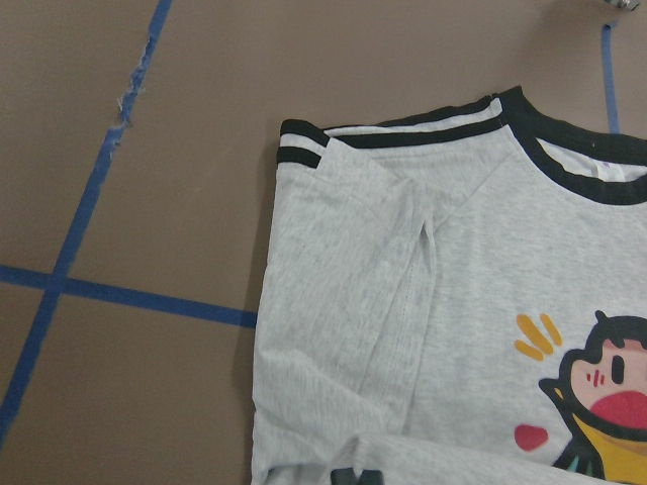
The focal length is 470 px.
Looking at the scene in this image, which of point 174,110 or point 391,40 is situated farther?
point 391,40

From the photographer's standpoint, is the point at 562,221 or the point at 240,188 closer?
the point at 240,188

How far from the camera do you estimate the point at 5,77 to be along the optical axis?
33.6cm

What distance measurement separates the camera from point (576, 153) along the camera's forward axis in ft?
1.302

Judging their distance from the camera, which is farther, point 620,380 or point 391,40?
point 391,40

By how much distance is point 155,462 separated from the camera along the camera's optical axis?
0.872 feet

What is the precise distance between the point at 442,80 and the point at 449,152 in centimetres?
7.4

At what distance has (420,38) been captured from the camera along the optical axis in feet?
1.366

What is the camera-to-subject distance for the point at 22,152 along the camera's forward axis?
0.319 metres

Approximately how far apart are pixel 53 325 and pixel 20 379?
3.4 cm

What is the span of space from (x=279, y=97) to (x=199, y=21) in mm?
94

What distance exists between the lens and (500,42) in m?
0.431

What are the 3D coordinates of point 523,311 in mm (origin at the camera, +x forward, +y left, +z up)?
(335, -142, -47)

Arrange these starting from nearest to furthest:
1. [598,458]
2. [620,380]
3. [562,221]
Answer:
1. [598,458]
2. [620,380]
3. [562,221]

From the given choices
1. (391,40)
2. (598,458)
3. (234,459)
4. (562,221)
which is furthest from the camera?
(391,40)

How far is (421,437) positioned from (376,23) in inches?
13.30

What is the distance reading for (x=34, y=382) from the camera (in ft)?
0.887

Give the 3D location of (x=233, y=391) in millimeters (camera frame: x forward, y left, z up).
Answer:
(286, 55, -89)

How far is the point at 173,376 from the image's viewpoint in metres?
0.283

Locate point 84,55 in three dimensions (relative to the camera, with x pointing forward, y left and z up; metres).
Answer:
(0.354, 0.181, 0.144)

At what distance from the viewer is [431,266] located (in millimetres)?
334

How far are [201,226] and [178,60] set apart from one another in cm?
14.2

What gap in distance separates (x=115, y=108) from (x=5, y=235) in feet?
0.379
